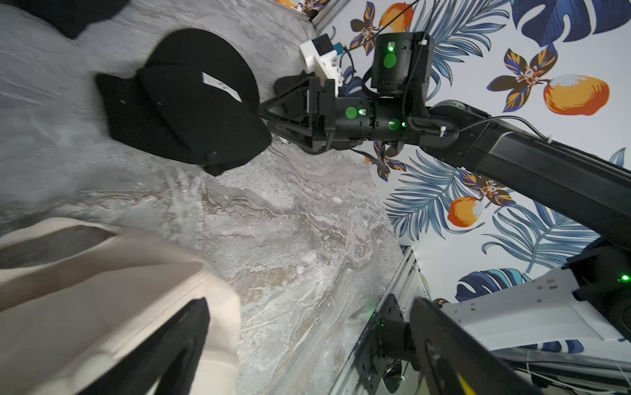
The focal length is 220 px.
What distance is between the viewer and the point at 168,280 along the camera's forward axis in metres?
0.171

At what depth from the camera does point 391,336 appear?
0.444 m

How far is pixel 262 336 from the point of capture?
0.303 metres

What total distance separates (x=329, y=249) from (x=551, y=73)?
22.01 inches

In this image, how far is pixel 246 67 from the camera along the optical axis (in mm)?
386

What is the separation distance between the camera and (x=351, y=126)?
0.284 m

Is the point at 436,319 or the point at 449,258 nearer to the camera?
the point at 436,319

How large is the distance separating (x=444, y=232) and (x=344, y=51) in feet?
1.975

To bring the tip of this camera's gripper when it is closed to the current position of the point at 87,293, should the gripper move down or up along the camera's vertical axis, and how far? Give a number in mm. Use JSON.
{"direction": "down", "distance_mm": 21}

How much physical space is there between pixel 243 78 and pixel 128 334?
0.355 metres

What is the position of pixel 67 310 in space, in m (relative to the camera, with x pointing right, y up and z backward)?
(-0.164, -0.078, -0.149)

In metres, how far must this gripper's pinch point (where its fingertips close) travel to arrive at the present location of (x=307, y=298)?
0.305

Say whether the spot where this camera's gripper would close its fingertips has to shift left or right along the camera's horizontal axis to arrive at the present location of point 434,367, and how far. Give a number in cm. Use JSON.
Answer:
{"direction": "right", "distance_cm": 4.8}

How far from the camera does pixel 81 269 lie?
0.177 m

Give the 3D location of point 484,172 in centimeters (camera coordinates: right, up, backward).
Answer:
(21.0, 1.6, -26.7)

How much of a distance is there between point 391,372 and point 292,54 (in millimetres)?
696

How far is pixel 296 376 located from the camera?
1.059 feet

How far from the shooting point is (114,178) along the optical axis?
0.787 feet

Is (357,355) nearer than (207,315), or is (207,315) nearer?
(207,315)

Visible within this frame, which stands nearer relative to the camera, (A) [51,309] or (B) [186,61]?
(A) [51,309]

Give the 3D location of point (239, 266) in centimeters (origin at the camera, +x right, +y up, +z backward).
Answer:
(-9.9, -10.4, -30.8)

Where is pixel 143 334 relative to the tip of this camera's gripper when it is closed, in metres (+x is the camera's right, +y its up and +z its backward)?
(-0.102, -0.033, -0.039)

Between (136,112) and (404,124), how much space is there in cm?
32.5

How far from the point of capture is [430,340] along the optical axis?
0.290 feet

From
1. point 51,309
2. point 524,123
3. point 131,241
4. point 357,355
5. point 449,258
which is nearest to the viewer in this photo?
point 51,309

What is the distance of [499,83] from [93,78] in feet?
2.379

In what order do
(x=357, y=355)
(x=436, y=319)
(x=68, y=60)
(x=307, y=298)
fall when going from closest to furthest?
(x=436, y=319), (x=68, y=60), (x=307, y=298), (x=357, y=355)
